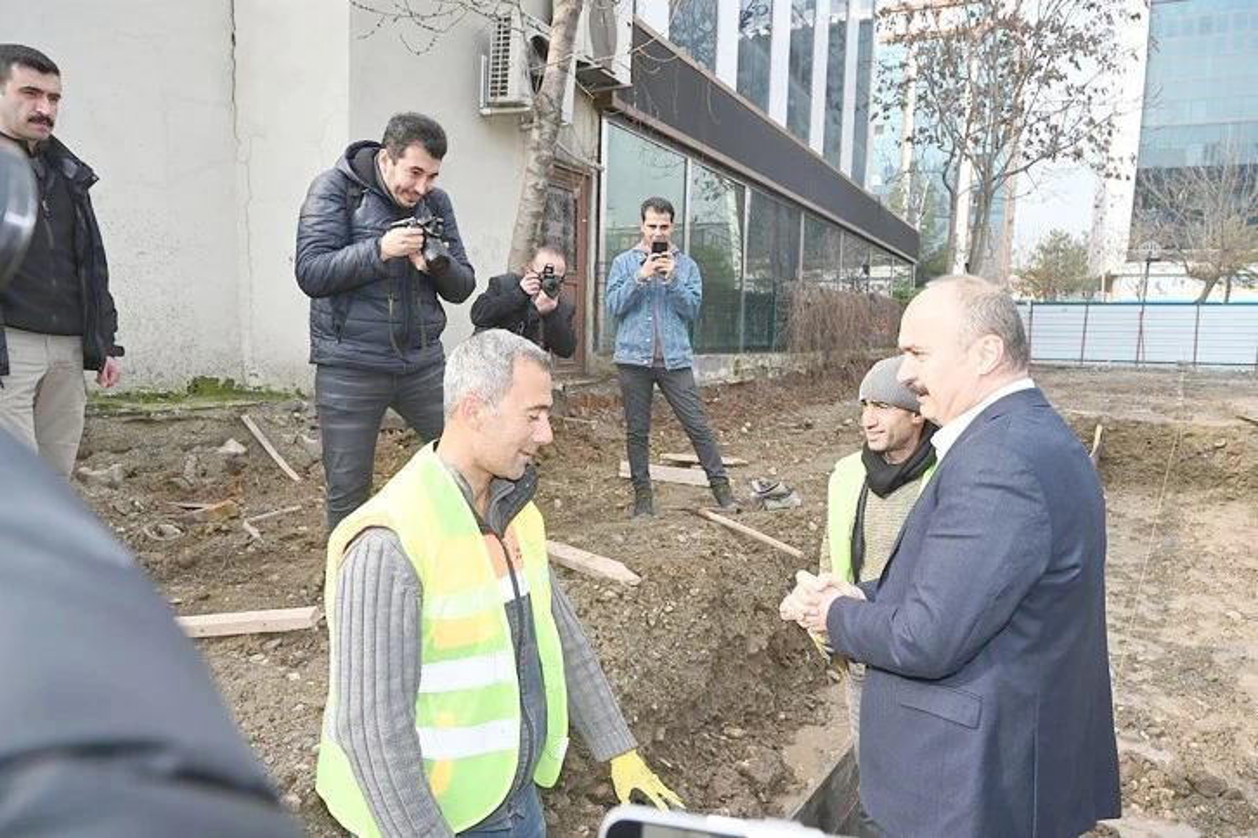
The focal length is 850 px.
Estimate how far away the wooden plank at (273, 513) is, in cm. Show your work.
Edges: (246, 522), (302, 506)
True span ~ 37.3 cm
Span in pixels = sqrt((302 - 246)**2 + (522 - 506)**2) = 58 px
Depth = focal length * true span / span in pixels = 850 * 37.3 / 58 = 546.6 cm
